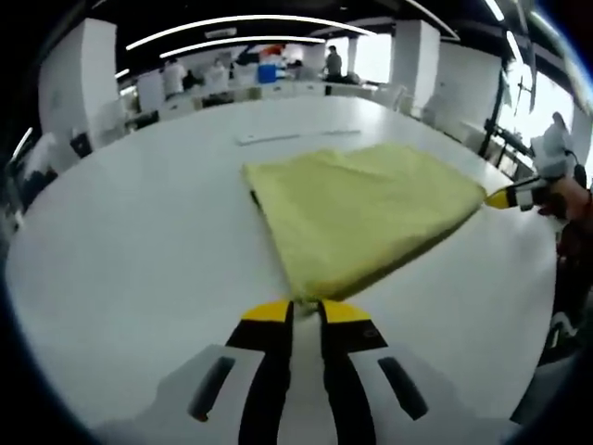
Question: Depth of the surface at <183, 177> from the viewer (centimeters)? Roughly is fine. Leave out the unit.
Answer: 26

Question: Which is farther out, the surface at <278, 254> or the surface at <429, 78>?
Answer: surface at <429, 78>

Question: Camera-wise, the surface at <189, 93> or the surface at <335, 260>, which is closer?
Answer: surface at <335, 260>

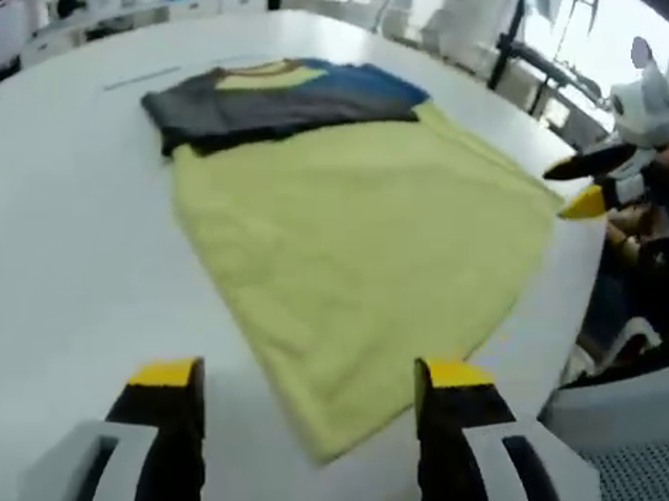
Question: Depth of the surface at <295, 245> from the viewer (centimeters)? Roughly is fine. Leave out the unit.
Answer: 18

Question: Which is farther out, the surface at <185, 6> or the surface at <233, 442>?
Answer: surface at <185, 6>

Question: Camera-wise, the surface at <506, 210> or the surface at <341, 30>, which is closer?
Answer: surface at <506, 210>

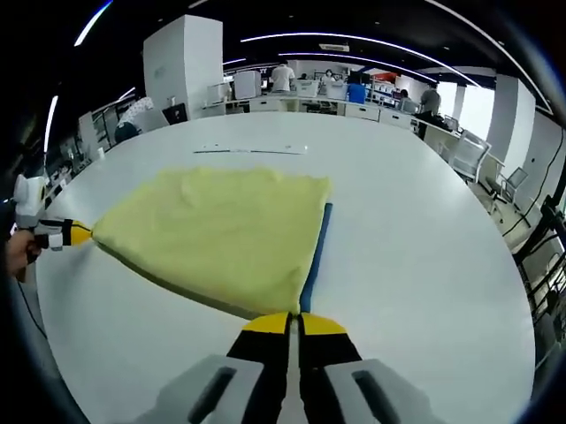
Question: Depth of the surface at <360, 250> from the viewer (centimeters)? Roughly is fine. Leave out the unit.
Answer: 18

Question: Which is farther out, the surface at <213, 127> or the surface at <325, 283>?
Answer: surface at <213, 127>

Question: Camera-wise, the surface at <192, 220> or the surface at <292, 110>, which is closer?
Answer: surface at <192, 220>

